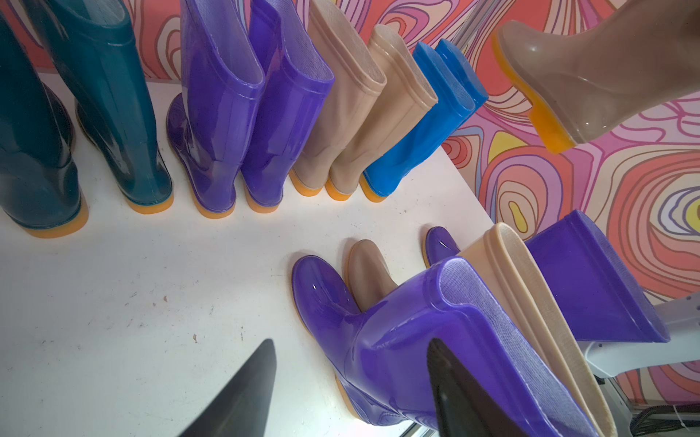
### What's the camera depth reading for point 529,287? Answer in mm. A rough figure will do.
239 mm.

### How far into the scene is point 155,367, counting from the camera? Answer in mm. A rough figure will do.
289 mm.

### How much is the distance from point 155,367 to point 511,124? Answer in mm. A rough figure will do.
916 mm.

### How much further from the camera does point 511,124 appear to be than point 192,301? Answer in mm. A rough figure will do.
375 mm.

